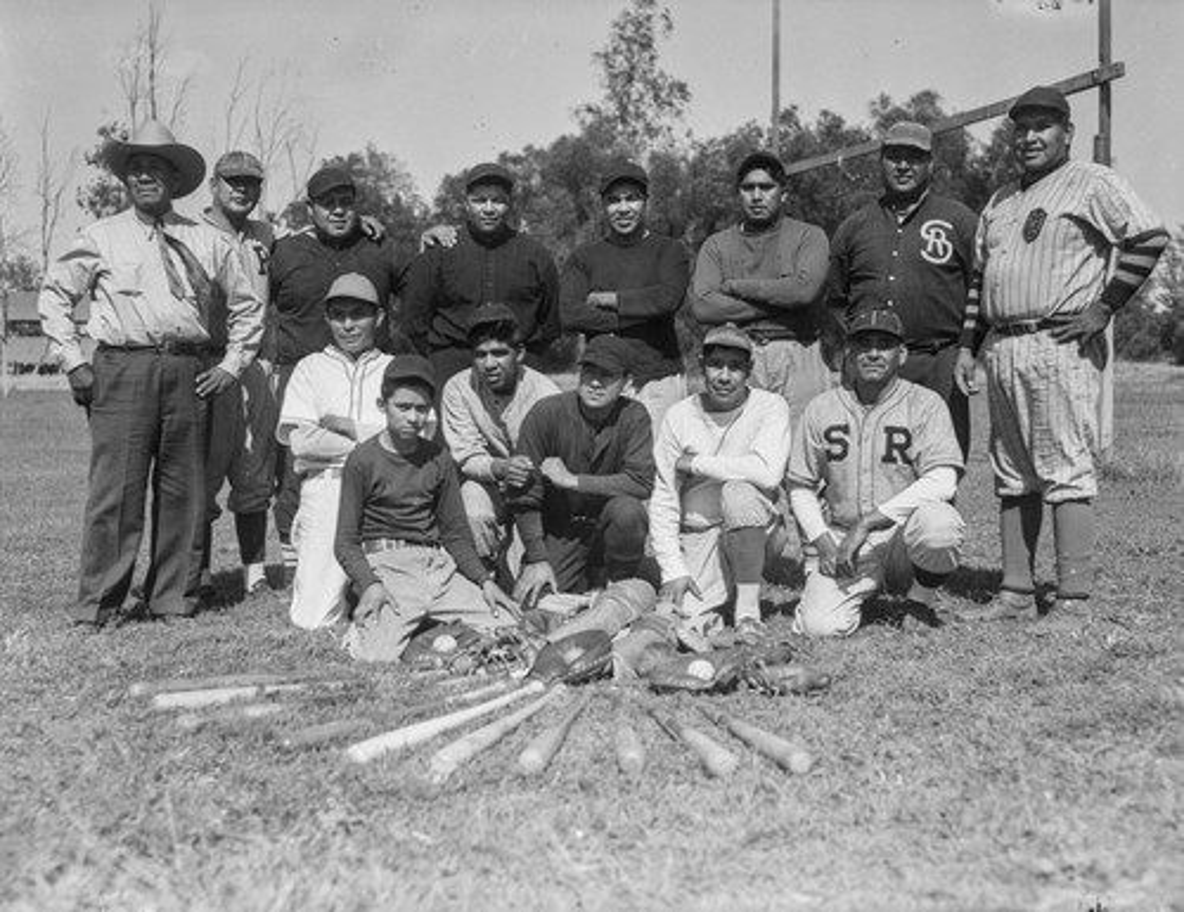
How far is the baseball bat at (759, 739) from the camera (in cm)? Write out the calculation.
Endpoints: (708, 711), (811, 769)
Physical size ≈ 37.5 cm
Apparent size = √((811 - 708)² + (769 - 711)²) = 118 px
Focal length ≈ 1300 px
Depth = focal length · physical size / apparent size = 1300 · 37.5 / 118 = 413.1 cm
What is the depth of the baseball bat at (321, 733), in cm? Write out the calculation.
Endpoints: (281, 744), (372, 722)
Physical size ≈ 31.4 cm
Apparent size = √((372 - 281)² + (744 - 722)²) = 94 px
Depth = focal length · physical size / apparent size = 1300 · 31.4 / 94 = 434.3 cm
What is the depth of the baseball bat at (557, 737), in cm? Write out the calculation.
Endpoints: (591, 692), (519, 774)
Physical size ≈ 34.7 cm
Apparent size = √((591 - 519)² + (774 - 692)²) = 109 px
Depth = focal length · physical size / apparent size = 1300 · 34.7 / 109 = 413.9 cm
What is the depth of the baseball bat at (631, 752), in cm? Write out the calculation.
Endpoints: (623, 723), (634, 774)
Physical size ≈ 16.6 cm
Apparent size = √((634 - 623)² + (774 - 723)²) = 52 px
Depth = focal length · physical size / apparent size = 1300 · 16.6 / 52 = 415.0 cm
